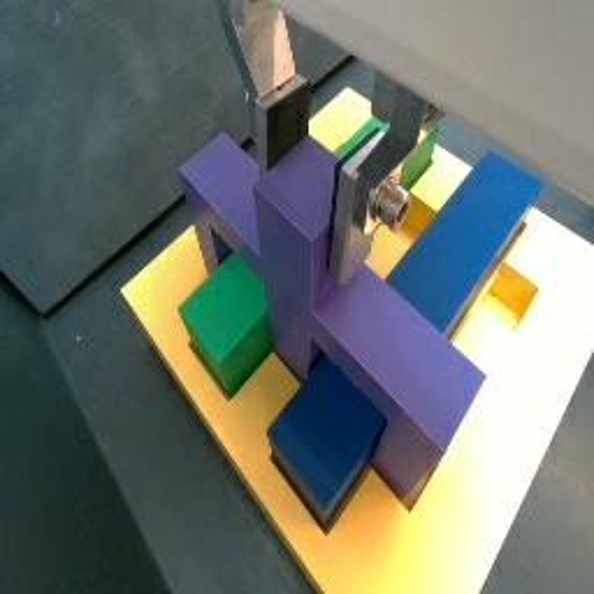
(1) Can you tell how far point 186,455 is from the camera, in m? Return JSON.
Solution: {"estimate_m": 0.242}
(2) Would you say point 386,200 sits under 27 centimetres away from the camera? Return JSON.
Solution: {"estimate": true}
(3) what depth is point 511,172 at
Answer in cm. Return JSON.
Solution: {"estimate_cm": 22.4}
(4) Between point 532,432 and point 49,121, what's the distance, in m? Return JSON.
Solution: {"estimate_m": 0.369}
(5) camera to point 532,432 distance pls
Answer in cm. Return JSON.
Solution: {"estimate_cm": 18.2}
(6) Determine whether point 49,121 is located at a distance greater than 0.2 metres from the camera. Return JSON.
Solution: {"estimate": true}
